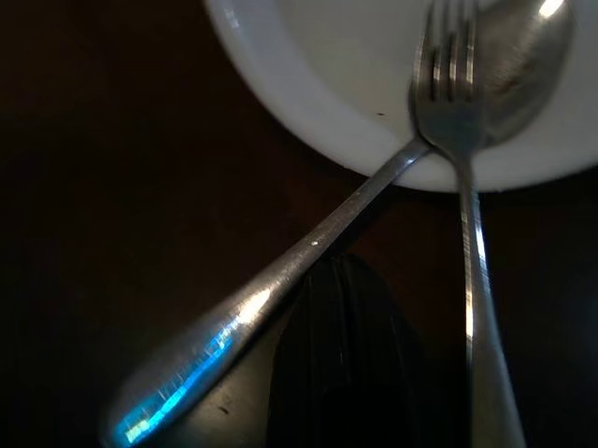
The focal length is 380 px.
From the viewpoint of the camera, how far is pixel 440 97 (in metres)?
0.116

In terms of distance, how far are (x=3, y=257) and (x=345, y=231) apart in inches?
4.78

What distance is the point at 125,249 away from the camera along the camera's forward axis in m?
0.132

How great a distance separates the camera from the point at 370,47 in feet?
0.447

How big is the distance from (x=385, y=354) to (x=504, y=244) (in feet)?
0.209

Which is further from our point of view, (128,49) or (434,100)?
(128,49)

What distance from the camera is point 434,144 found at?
11.3 centimetres

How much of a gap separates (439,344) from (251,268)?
0.060m

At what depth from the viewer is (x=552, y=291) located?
10.9 cm

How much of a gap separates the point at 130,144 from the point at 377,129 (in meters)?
0.094

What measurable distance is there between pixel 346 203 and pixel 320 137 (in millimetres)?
24

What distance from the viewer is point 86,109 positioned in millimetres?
154

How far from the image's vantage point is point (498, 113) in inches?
4.45

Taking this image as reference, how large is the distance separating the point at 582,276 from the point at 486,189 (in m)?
0.041

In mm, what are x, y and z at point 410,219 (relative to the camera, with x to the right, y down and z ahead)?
(36, 0, 121)

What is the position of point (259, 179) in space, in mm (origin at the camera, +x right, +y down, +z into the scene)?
(-14, -14, 135)

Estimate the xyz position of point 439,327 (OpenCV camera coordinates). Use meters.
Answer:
(0.038, 0.029, 0.103)

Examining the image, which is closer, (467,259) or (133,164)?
(467,259)

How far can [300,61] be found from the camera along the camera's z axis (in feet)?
0.452

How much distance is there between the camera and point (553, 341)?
0.338ft

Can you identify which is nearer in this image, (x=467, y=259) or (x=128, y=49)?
(x=467, y=259)
